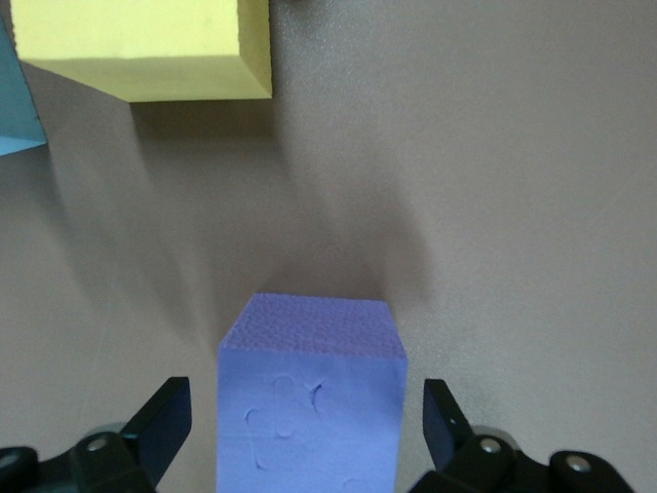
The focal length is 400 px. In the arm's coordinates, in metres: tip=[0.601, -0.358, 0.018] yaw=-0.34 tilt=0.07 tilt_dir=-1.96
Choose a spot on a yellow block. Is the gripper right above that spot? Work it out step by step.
Yellow block: at (138, 50)
Where the gripper would land: (306, 401)
Gap right in the picture ≈ -0.040 m
Gap up in the picture ≈ 0.126 m
Picture right, in the arm's axes = (cos(yaw), sin(yaw)) = (cos(-0.34), sin(-0.34)) = (0.943, -0.333)
Picture up, in the arm's axes = (-sin(yaw), cos(yaw)) = (0.333, 0.943)
Move = gap right * picture right + gap up * picture up = -0.040 * (0.943, -0.333) + 0.126 * (0.333, 0.943) = (0.004, 0.132) m
Target = tip + move = (0.601, -0.358) + (0.004, 0.132) = (0.605, -0.226) m
Distance to move = sqrt(0.004^2 + 0.132^2) = 0.132 m
Lined up (within 0.02 m)? 0.132 >= 0.02, so no
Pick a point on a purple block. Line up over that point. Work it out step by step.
Purple block: at (313, 369)
Where the gripper would land: (306, 401)
Gap right in the picture ≈ 0.006 m
Gap up in the picture ≈ 0.032 m
Picture right, in the arm's axes = (cos(yaw), sin(yaw)) = (cos(-0.34), sin(-0.34)) = (0.943, -0.333)
Picture up, in the arm's axes = (-sin(yaw), cos(yaw)) = (0.333, 0.943)
Move = gap right * picture right + gap up * picture up = 0.006 * (0.943, -0.333) + 0.032 * (0.333, 0.943) = (0.016, 0.028) m
Target = tip + move = (0.601, -0.358) + (0.016, 0.028) = (0.617, -0.330) m
Distance to move = sqrt(0.016^2 + 0.028^2) = 0.032 m
Already lined up (within 0.02 m)? 0.032 >= 0.02, so no
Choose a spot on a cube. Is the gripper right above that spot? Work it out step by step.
Cube: at (22, 130)
Where the gripper would land: (306, 401)
Gap right in the picture ≈ -0.113 m
Gap up in the picture ≈ 0.113 m
Picture right, in the arm's axes = (cos(yaw), sin(yaw)) = (cos(-0.34), sin(-0.34)) = (0.943, -0.333)
Picture up, in the arm's axes = (-sin(yaw), cos(yaw)) = (0.333, 0.943)
Move = gap right * picture right + gap up * picture up = -0.113 * (0.943, -0.333) + 0.113 * (0.333, 0.943) = (-0.069, 0.144) m
Target = tip + move = (0.601, -0.358) + (-0.069, 0.144) = (0.532, -0.214) m
Distance to move = sqrt((-0.069)^2 + 0.144^2) = 0.160 m
Lined up (within 0.02 m)? 0.160 >= 0.02, so no
